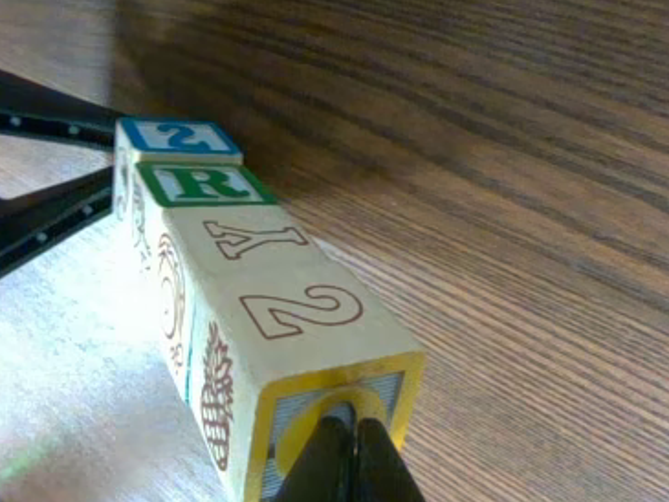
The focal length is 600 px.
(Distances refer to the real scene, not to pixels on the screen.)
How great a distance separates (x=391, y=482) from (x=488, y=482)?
0.10 metres

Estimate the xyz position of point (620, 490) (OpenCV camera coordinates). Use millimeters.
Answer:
(67, 56, 139)

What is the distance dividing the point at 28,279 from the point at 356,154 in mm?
203

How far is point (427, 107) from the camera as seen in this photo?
144 millimetres

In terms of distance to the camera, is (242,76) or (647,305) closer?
(647,305)

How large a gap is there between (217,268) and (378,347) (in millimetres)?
36

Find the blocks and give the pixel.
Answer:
(252, 284)

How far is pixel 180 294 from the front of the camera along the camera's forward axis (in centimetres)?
11.9

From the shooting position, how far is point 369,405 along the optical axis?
96mm

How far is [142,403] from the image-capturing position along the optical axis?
0.25 m

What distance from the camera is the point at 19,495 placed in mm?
361

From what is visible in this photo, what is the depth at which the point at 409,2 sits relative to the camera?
0.459ft

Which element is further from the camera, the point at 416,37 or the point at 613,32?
the point at 416,37

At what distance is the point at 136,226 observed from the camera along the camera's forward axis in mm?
151

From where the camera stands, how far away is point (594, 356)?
13.5 centimetres

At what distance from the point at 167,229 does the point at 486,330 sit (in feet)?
0.27

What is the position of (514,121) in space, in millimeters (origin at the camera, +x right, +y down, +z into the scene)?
(41, -29, 133)

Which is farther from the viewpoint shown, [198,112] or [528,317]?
[198,112]
